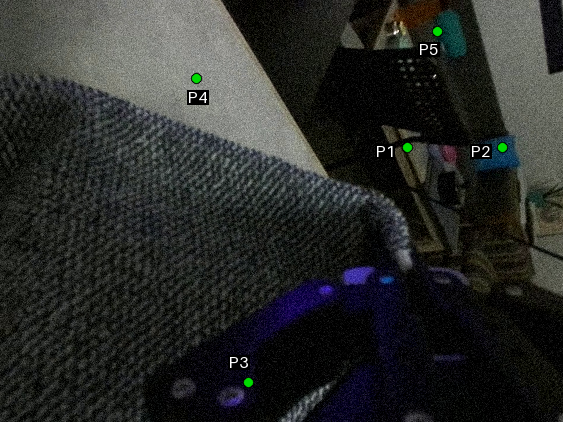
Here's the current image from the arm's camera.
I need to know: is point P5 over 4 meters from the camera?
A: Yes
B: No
B
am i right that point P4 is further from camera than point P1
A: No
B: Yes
A
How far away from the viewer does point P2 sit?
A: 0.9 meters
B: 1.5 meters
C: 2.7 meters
C
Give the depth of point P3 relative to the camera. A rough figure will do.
0.1 meters
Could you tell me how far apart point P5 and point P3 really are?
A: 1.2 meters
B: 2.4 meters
B
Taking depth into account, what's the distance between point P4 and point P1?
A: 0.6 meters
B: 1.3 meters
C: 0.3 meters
B
